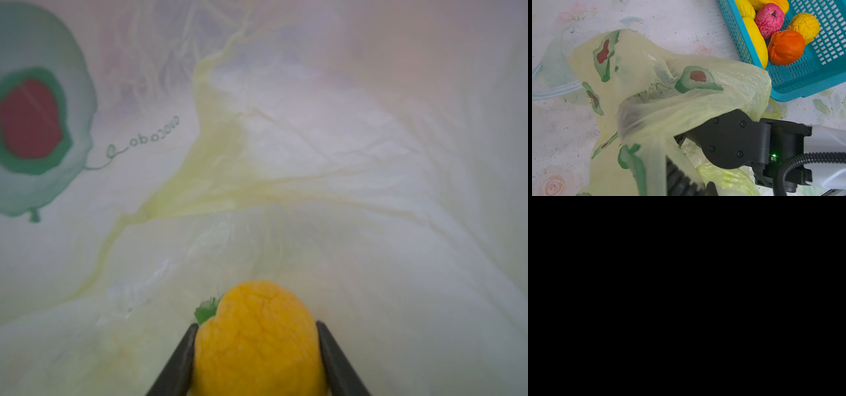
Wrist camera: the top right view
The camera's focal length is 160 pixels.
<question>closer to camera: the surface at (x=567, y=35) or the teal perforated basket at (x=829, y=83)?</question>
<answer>Pretty sure it's the teal perforated basket at (x=829, y=83).</answer>
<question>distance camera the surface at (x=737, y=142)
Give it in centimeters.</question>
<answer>Looks like 13.7 cm.</answer>
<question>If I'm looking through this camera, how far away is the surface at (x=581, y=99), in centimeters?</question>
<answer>About 35.3 cm from the camera.</answer>
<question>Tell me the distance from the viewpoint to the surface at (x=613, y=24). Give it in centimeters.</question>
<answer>Depth: 39.9 cm.</answer>
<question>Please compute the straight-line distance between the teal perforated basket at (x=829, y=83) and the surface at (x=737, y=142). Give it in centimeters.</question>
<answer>About 26.1 cm apart.</answer>
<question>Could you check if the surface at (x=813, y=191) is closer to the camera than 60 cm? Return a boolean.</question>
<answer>true</answer>
